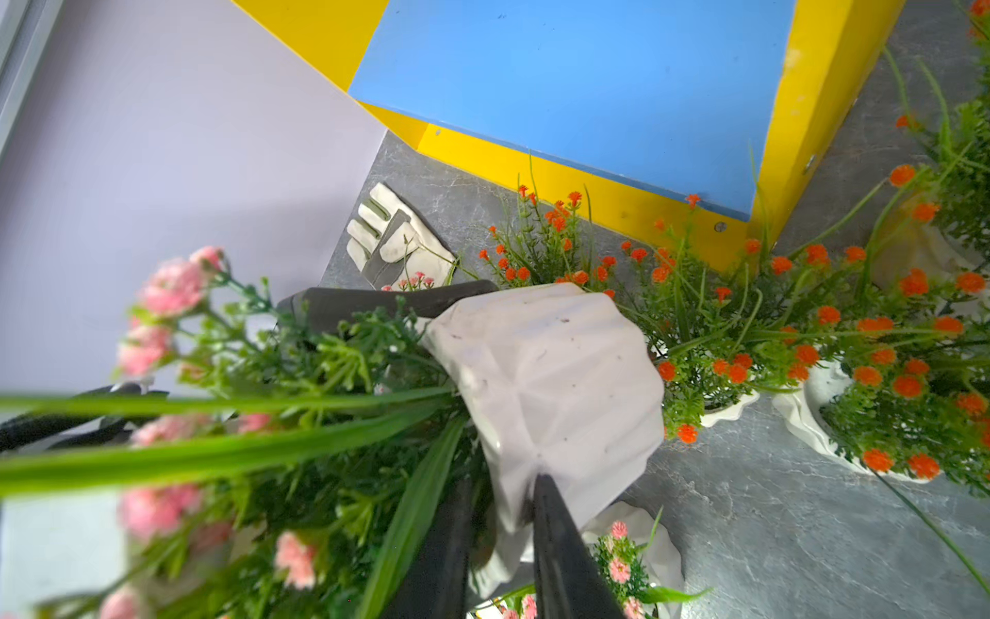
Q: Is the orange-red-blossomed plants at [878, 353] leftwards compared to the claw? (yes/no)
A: No
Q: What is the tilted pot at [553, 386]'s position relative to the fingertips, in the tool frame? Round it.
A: 2 centimeters right, then 2 centimeters up, then 2 centimeters forward
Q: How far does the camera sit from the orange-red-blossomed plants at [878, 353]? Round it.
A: Approximately 15 centimeters
